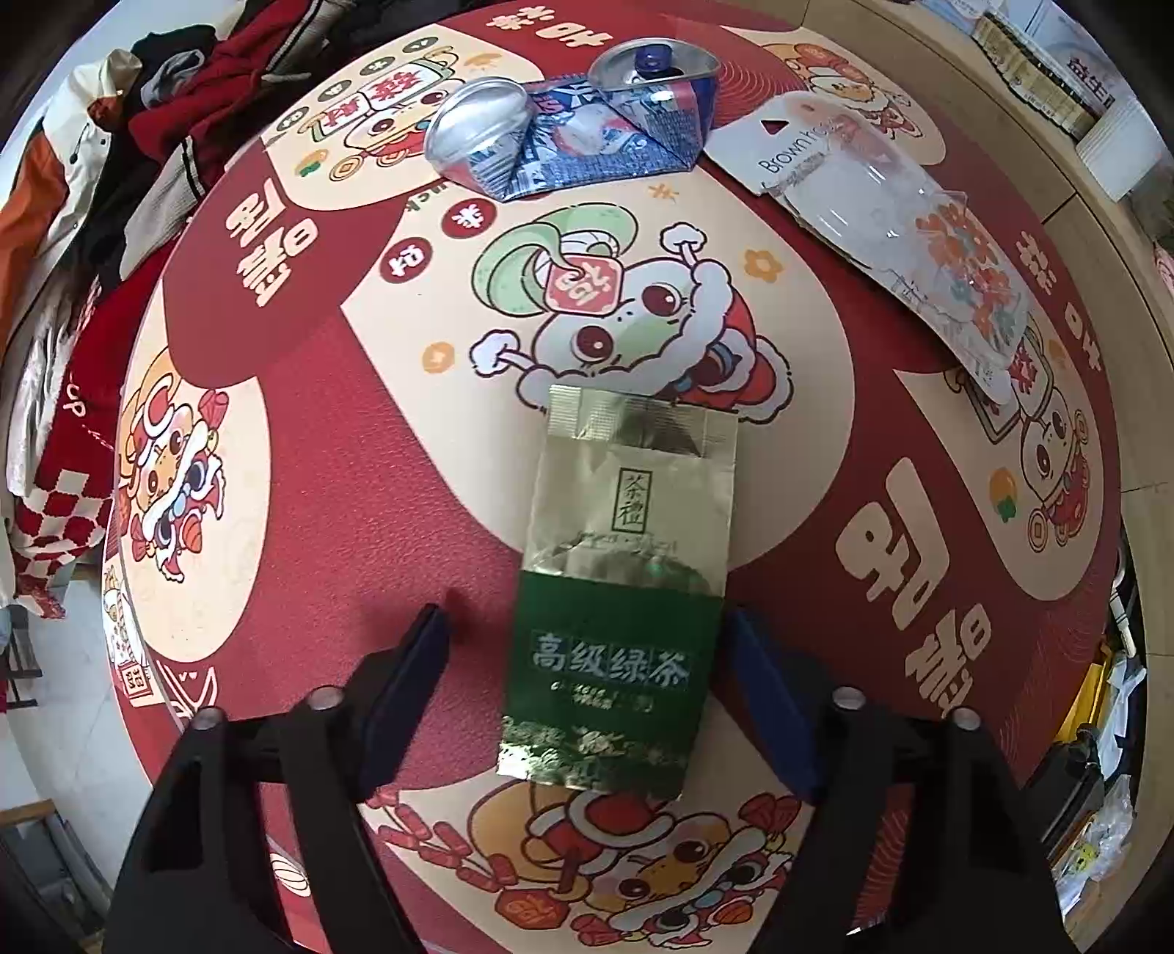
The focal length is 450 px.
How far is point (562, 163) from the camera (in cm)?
13.8
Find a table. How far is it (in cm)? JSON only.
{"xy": [294, 456], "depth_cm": 13.3}
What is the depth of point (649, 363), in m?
0.13
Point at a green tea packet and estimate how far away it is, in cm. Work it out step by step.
Position in the image: (624, 595)
Opposite edges: (518, 577), (721, 610)
Span in the image = sqrt((721 - 518)**2 + (610 - 577)**2) = 206 px
Real span ~ 5.5 cm
Depth = focal length * real span / span in the image = 450 * 5.5 / 206 = 12.0 cm
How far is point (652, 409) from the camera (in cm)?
12.3
